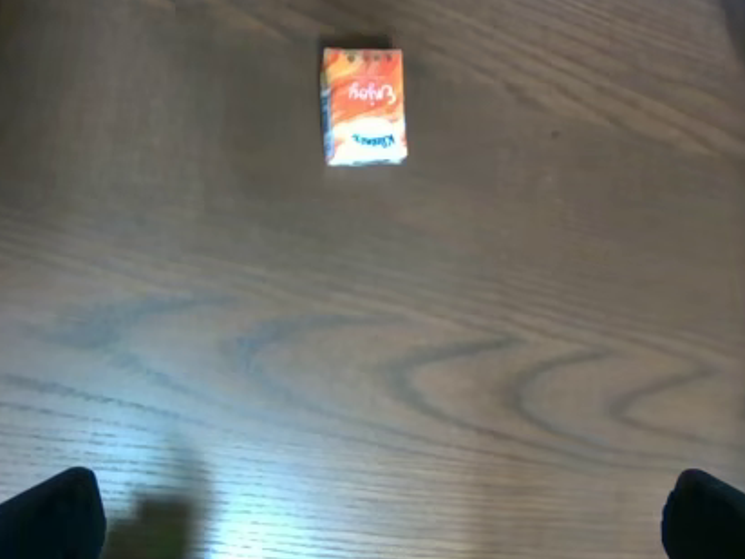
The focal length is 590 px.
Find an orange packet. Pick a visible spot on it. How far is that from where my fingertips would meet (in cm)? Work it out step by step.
Where the fingertips would meet: pixel (375, 501), depth ≈ 9.5 cm
Orange packet: pixel (364, 113), depth ≈ 38.9 cm
Forward = object depth - fingertip depth = 38.9 - 9.5 = 29.4 cm
Right of the fingertips ≈ -1.0 cm
Down from the fingertips ≈ -15.4 cm
Distance = sqrt(forward^2 + right^2 + down^2) = sqrt(29.4^2 + (-1.0)^2 + (-15.4)^2) = 33.2 cm
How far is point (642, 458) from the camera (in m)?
0.49
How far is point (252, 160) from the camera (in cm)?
40.4
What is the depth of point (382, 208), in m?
0.43
